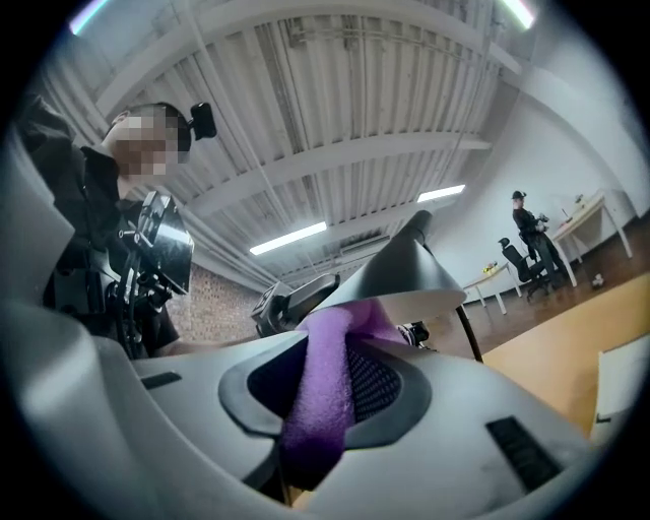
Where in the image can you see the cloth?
(323, 391)

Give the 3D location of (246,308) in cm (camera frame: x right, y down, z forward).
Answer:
(-163.7, 110.3, 283.6)

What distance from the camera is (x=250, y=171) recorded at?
1650mm

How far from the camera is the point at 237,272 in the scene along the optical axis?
9.461 feet

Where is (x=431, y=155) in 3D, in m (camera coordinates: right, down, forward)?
(1.827, -1.719, 2.081)

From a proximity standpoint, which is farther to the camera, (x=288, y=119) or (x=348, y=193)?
(x=348, y=193)

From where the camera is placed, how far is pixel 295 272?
4478 mm

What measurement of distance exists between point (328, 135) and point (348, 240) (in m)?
2.53

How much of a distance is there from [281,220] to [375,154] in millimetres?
1794

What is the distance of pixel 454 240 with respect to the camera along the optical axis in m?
3.33

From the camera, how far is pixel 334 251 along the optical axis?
4.11 metres

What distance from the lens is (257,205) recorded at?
217.4cm

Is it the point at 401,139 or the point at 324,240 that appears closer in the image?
the point at 401,139

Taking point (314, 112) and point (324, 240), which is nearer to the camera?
point (314, 112)

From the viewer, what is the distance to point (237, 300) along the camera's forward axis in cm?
263.7

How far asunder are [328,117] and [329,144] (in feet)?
1.11

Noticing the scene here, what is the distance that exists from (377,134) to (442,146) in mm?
1035

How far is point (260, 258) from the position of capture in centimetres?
314.6
